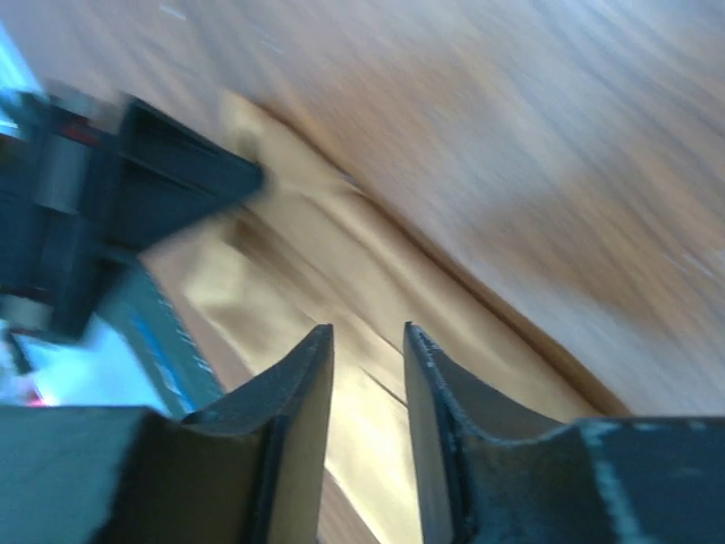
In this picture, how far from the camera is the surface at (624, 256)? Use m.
Looks like 0.153 metres.
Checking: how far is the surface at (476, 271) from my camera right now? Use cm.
Maybe 19.0 centimetres.
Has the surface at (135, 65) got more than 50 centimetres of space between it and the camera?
No.
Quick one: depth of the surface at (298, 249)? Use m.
Close to 0.255 metres.
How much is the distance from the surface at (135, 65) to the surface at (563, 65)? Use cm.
Roughly 28.4 centimetres in a straight line.
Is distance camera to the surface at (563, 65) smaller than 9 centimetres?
No.
